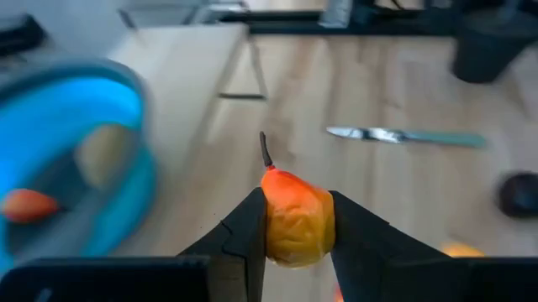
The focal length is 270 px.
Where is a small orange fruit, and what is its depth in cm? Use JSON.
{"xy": [296, 220], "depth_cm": 8.8}
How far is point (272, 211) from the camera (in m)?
0.09
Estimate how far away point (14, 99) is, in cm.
24.8
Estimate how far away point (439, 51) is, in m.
0.52
